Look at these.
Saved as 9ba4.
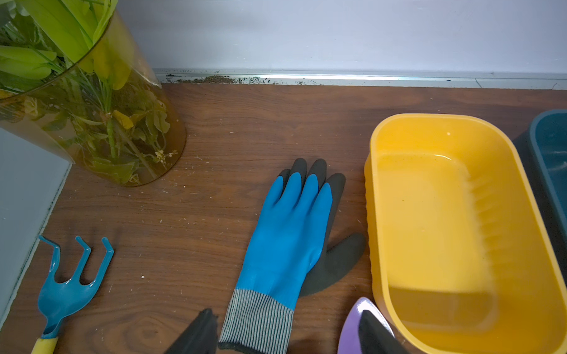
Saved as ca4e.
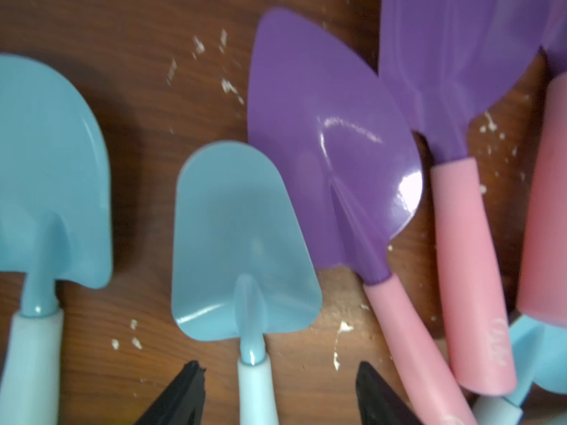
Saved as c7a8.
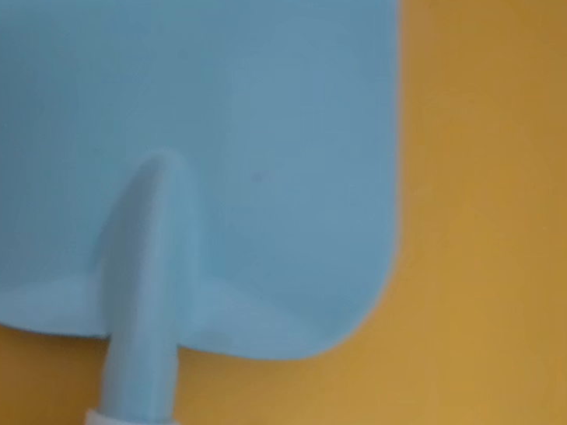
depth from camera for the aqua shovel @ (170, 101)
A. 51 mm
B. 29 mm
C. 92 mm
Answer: C
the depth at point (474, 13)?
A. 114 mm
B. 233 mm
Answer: A
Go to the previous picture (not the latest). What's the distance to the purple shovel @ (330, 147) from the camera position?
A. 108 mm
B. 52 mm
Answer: A
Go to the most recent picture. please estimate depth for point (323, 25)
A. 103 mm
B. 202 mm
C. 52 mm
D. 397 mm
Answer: A
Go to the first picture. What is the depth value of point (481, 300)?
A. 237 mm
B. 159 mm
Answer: A
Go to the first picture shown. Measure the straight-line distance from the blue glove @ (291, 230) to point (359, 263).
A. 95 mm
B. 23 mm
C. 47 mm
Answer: A
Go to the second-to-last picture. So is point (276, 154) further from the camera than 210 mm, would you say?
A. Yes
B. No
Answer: B
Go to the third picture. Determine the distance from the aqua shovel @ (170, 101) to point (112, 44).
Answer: 13 mm.
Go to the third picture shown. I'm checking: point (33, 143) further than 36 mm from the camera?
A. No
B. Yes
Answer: B
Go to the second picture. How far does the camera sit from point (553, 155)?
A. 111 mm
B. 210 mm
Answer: A
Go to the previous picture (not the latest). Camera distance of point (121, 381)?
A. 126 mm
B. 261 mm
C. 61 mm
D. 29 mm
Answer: A
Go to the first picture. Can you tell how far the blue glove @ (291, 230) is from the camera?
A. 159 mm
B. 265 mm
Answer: B
